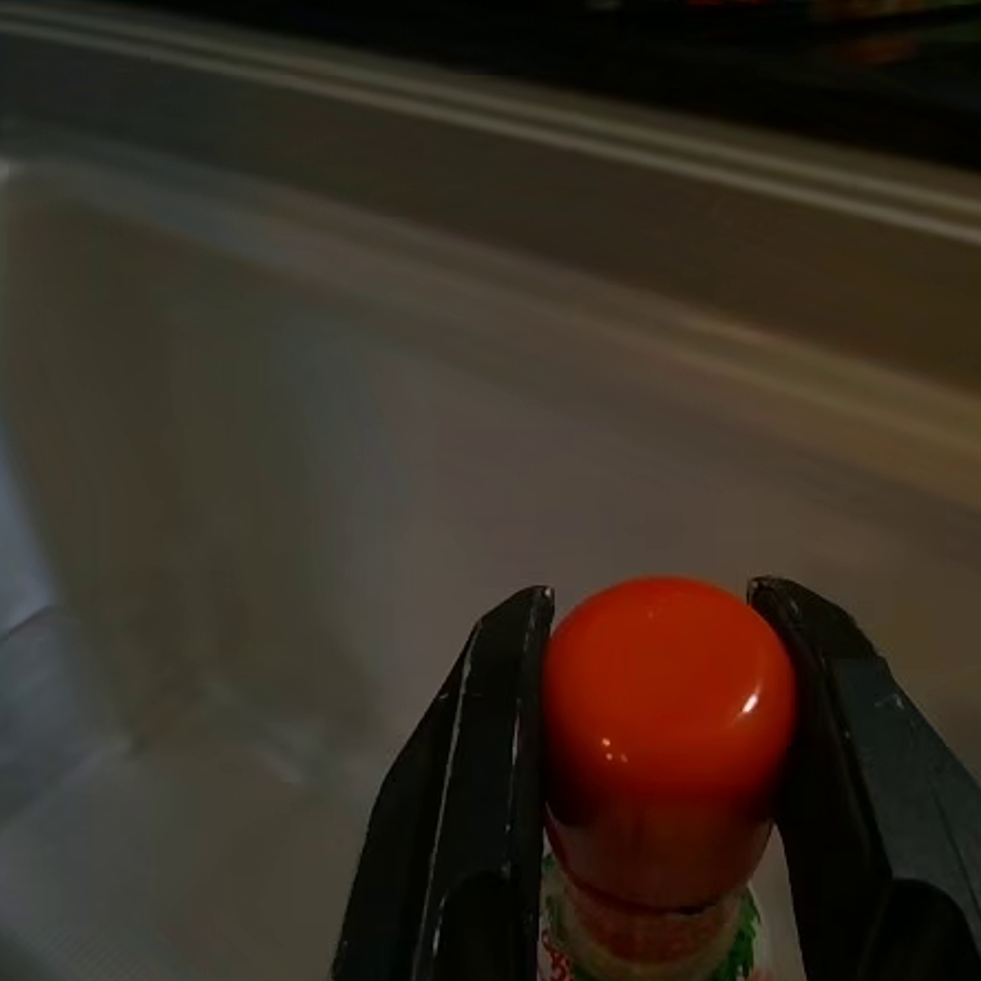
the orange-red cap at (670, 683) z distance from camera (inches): 3.2
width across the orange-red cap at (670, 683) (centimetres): 2.2
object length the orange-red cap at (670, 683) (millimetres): 31
